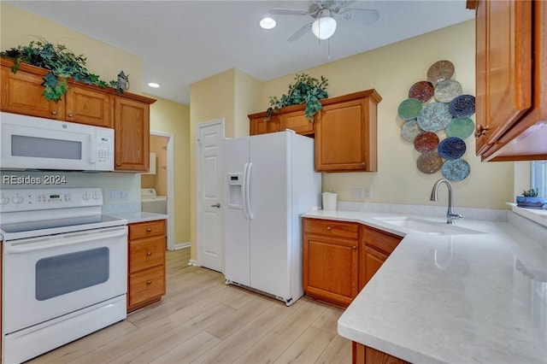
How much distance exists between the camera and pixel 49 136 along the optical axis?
201cm

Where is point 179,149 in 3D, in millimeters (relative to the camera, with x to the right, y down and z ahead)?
(-1778, -603, 4609)

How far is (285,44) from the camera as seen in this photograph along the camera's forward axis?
9.14 ft

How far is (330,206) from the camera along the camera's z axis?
2.94m

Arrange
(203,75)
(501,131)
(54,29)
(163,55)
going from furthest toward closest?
(203,75) → (163,55) → (54,29) → (501,131)

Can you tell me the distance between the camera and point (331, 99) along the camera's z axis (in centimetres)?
278

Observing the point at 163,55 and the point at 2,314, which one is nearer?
the point at 2,314

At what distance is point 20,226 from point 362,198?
320cm

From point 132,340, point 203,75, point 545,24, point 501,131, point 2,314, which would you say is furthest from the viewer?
point 203,75

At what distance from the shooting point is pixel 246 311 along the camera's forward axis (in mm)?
2434

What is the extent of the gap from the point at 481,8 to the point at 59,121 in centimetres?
288

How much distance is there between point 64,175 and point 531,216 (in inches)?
146

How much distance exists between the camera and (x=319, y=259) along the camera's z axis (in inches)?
102

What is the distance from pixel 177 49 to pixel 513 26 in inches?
124

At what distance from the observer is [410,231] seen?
5.60 ft

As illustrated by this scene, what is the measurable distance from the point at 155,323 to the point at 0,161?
1.76 metres

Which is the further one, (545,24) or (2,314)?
(2,314)

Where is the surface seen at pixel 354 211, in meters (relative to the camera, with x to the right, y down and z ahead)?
(0.97, 0.35, 2.93)

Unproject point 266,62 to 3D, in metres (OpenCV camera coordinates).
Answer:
(-0.10, -1.56, 3.21)

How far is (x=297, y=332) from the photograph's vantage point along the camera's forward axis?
2090mm

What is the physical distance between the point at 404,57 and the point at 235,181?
2.34m

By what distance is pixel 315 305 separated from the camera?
101 inches

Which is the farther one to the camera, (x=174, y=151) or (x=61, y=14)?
(x=174, y=151)
